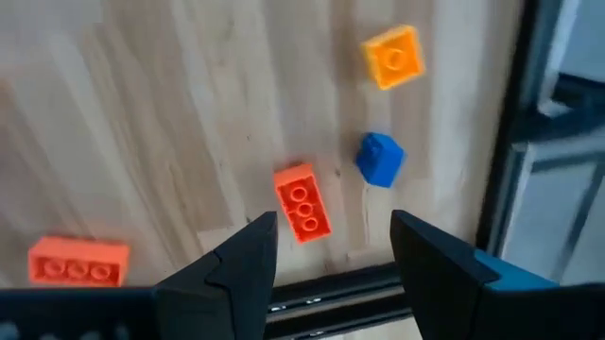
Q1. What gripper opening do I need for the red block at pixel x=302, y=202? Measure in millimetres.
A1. About 33 mm, judging by the image.

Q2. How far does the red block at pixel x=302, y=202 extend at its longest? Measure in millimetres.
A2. About 68 mm.

